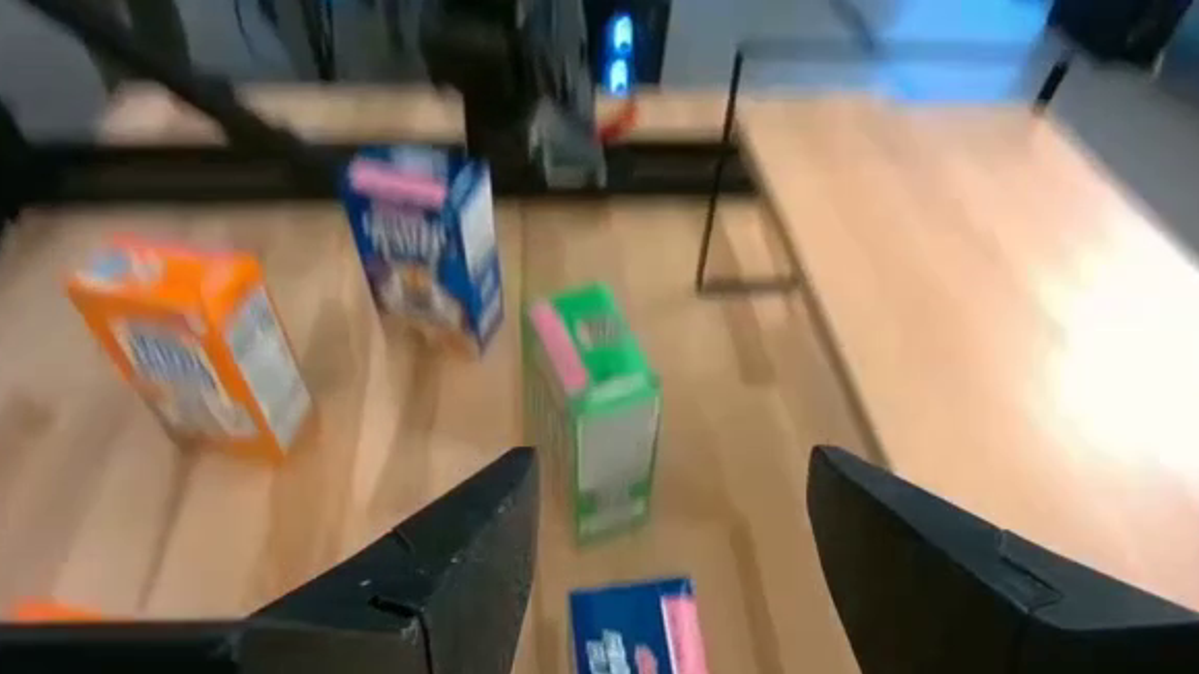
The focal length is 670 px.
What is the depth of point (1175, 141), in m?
2.404
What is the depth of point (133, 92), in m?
0.634
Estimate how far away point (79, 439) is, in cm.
38.5
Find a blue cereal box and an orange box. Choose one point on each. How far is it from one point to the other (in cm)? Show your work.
Blue cereal box: at (641, 670), depth ≈ 20.2 cm
Orange box: at (172, 300), depth ≈ 29.5 cm
Difference across the image ≈ 23.9 cm
Depth difference = 29.5 - 20.2 = 9.3 cm
Straight-line distance = √(difference across the image² + depth difference²) = √(23.9² + 9.3²) = 25.6 cm
